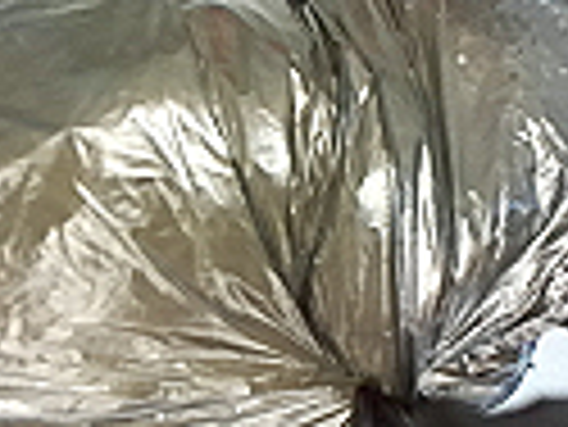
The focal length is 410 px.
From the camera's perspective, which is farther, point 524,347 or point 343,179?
point 524,347

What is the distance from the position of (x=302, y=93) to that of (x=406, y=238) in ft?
0.174

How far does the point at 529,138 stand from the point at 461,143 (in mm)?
24

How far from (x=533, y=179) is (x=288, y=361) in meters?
0.095

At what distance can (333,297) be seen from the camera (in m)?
0.124

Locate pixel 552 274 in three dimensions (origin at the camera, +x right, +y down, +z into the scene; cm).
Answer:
(8.9, 2.0, 13.2)

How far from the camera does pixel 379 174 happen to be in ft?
0.391

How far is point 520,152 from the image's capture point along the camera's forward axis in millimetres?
125

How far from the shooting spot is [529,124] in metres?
0.127

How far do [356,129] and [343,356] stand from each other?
6.9 centimetres

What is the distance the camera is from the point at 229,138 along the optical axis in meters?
0.123

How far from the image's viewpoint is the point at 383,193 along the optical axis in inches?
4.66

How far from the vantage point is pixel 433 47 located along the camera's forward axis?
130 millimetres

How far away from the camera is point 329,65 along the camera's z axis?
0.126 meters

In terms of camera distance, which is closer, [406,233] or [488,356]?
[406,233]

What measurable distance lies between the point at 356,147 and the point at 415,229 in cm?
2.9

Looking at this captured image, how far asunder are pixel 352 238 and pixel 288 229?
2.0 cm

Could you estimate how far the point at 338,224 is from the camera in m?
0.122

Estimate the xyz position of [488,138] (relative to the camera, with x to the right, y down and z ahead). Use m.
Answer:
(0.063, -0.023, 0.124)

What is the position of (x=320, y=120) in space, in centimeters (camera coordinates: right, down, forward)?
(1.1, -2.8, 12.3)

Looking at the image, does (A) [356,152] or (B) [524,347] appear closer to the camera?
(A) [356,152]
